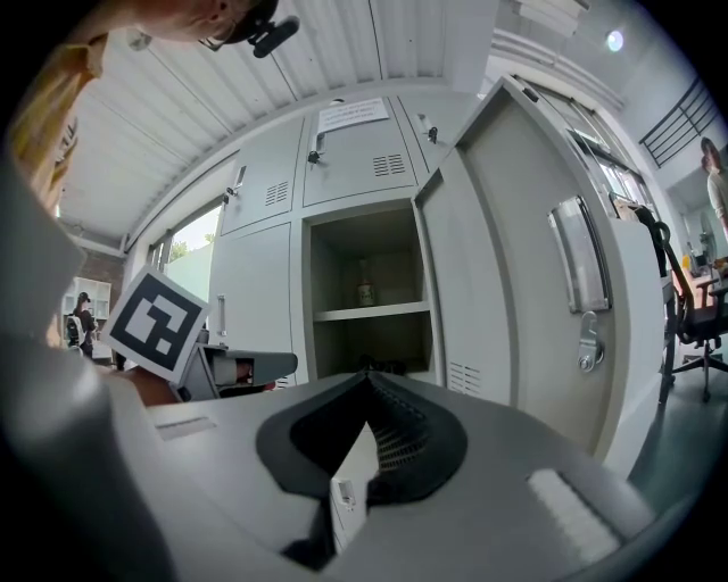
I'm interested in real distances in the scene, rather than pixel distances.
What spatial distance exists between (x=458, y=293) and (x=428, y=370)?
1.198ft

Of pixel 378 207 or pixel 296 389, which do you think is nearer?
pixel 296 389

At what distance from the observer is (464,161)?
178 mm

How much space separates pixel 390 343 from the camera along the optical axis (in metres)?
0.675

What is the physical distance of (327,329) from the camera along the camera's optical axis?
46.3cm

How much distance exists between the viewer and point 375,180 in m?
0.339

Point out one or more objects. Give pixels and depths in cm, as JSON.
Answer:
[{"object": "small bottle", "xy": [365, 294], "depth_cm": 65.0}]

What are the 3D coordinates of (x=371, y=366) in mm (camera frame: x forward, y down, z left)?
(434, 208, -15)

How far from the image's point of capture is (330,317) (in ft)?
1.240

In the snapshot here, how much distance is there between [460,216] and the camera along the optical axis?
20.3cm

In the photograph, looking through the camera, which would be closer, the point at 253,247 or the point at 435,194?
the point at 435,194

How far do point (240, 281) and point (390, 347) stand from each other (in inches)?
22.53

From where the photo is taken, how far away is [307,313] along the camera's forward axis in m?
0.341

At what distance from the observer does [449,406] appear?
0.061 metres

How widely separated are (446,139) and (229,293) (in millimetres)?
674

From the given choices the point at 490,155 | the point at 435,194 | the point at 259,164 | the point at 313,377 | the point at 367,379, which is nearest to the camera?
the point at 367,379

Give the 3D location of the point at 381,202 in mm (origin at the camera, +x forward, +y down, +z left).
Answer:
(333, -179, -33)

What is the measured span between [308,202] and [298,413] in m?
0.408
